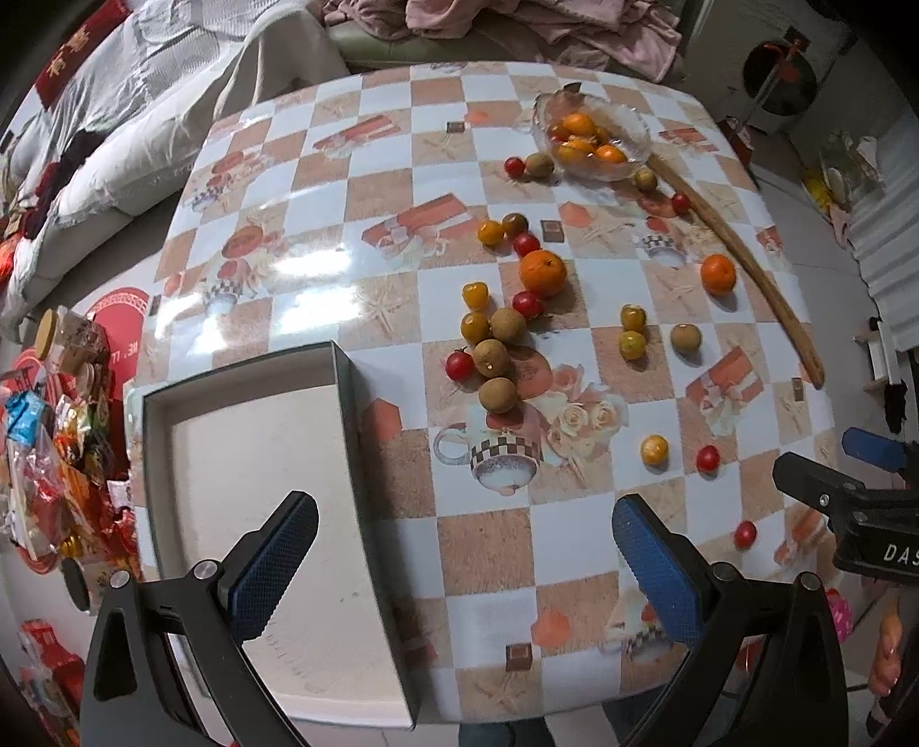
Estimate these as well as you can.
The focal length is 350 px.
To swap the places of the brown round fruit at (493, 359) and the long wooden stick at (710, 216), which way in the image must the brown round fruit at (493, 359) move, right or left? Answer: right
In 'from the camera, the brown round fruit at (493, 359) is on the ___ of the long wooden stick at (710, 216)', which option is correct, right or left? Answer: left
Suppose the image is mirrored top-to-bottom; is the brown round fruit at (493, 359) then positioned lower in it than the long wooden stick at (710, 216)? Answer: no
